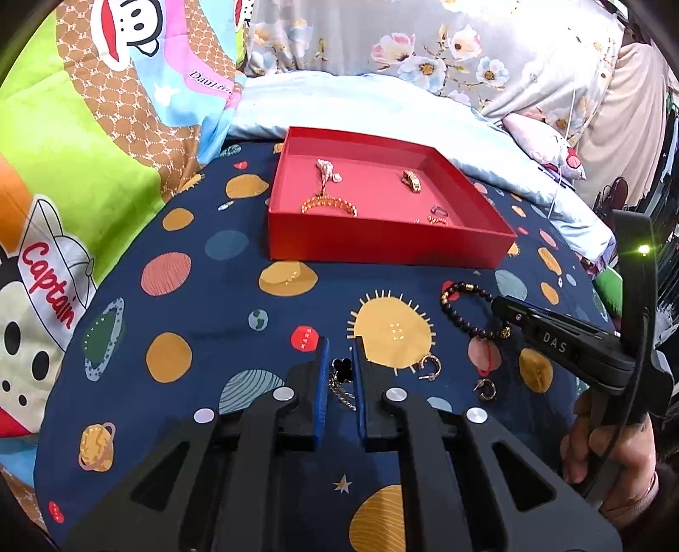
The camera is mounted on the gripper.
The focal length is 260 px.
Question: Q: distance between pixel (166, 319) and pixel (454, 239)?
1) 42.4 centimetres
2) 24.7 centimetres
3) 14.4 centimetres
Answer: 2) 24.7 centimetres

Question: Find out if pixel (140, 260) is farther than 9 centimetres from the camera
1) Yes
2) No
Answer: 1) Yes

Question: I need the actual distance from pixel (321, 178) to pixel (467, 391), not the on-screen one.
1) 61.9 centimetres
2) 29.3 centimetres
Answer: 2) 29.3 centimetres

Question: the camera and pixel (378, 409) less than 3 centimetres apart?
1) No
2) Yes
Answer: 1) No

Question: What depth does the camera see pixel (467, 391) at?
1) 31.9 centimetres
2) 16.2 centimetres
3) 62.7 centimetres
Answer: 2) 16.2 centimetres

